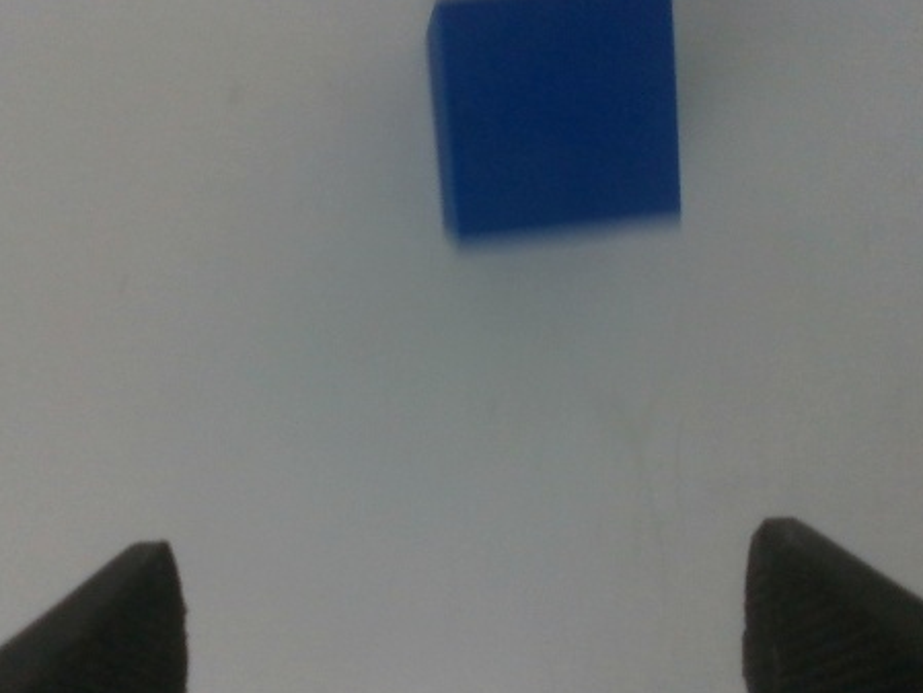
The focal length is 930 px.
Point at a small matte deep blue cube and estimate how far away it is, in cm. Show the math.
Pixel: (551, 62)
Endpoints: (436, 121), (674, 104)
Apparent size = sqrt((674 - 436)^2 + (121 - 104)^2) = 239 px
Actual size ≈ 5.1 cm
Depth = focal length * actual size / apparent size = 930 * 5.1 / 239 = 19.8 cm
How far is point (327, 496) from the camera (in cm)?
26.2
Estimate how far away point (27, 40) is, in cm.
23.7
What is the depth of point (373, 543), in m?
0.265
